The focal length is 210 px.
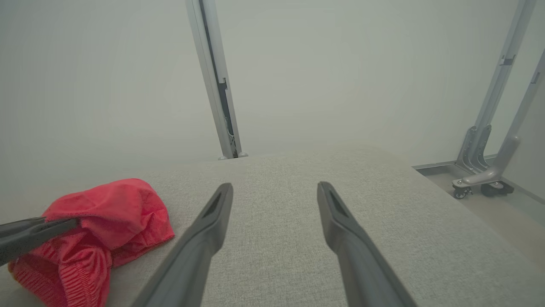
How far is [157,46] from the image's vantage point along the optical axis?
577 mm

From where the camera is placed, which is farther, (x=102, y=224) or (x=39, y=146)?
(x=39, y=146)

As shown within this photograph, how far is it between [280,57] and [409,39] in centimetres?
41.2

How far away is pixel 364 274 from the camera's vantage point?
0.204 ft

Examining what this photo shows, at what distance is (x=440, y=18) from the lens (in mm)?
613

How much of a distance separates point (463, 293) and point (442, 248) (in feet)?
0.170

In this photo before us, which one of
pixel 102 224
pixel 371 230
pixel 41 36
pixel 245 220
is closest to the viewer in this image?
pixel 102 224

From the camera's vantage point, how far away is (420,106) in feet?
2.478

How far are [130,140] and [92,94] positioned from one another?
0.164 m

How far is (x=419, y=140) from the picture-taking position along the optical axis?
2.726 ft

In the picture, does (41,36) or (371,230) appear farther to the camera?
(41,36)

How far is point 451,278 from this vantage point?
7.76 inches

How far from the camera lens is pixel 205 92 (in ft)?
2.156

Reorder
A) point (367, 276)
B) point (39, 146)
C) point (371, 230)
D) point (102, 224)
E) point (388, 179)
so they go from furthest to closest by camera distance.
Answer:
point (39, 146) > point (388, 179) > point (371, 230) > point (102, 224) > point (367, 276)

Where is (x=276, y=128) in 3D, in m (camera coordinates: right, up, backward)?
(0.019, 0.151, -0.748)

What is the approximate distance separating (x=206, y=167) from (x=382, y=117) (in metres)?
0.660

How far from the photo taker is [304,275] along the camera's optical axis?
21.3 centimetres

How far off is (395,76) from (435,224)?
2.018ft

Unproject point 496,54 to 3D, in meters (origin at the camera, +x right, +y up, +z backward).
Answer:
(0.781, 0.403, -0.677)

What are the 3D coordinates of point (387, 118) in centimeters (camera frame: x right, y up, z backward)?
(43.0, 19.3, -77.0)

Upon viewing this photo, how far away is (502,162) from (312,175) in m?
0.827

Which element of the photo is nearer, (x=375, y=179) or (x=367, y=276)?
(x=367, y=276)

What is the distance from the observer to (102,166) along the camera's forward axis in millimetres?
722
